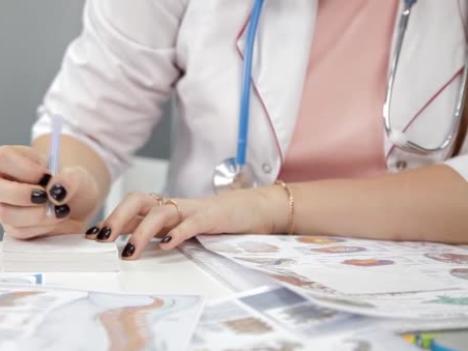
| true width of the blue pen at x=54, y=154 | 8 millimeters |
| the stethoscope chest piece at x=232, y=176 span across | 41 millimeters |
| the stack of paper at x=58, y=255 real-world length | 95 millimeters |
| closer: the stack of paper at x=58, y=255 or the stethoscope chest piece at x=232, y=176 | the stack of paper |
